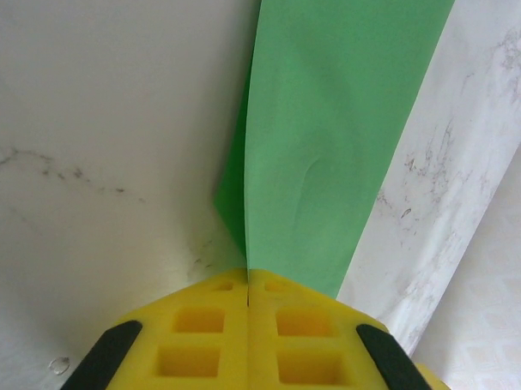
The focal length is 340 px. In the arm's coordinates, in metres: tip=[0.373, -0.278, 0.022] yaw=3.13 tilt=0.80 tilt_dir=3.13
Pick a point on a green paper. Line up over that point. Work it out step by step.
Green paper: pixel (344, 47)
Where the gripper would land: (225, 270)
Gap right in the picture ≈ 0.047 m
Gap up in the picture ≈ 0.059 m
Picture right, in the arm's axes = (cos(yaw), sin(yaw)) = (cos(3.13), sin(3.13)) = (-1.000, 0.012)
Picture up, in the arm's axes = (-sin(yaw), cos(yaw)) = (-0.012, -1.000)
Move = gap right × picture right + gap up × picture up = 0.047 × (-1.000, 0.012) + 0.059 × (-0.012, -1.000) = (-0.048, -0.058) m
Target = tip + move = (0.373, -0.278) + (-0.048, -0.058) = (0.325, -0.336) m
Length of the move = √((-0.048)² + (-0.058)²) = 0.075 m
Lined up before moving (within 0.02 m)? 0.075 ≥ 0.02, so no
